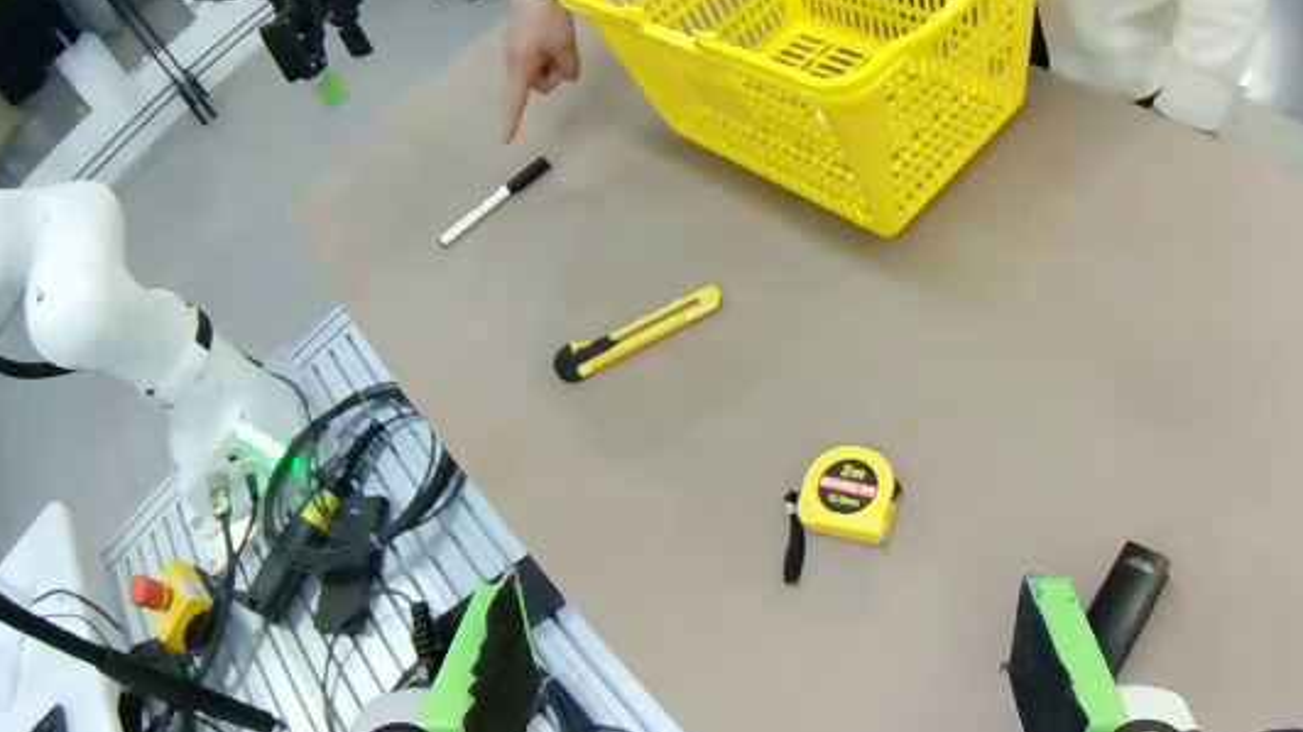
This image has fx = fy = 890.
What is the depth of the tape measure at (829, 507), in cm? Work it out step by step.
Real span ≈ 7.4 cm
Opposite edges: (791, 526), (895, 477)
Span in pixels = √((895 − 791)² + (526 − 477)²) = 115 px
Depth = focal length × real span / span in pixels = 890 × 7.4 / 115 = 57.3 cm
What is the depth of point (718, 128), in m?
0.733
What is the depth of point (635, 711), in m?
0.663
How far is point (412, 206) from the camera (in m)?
0.911
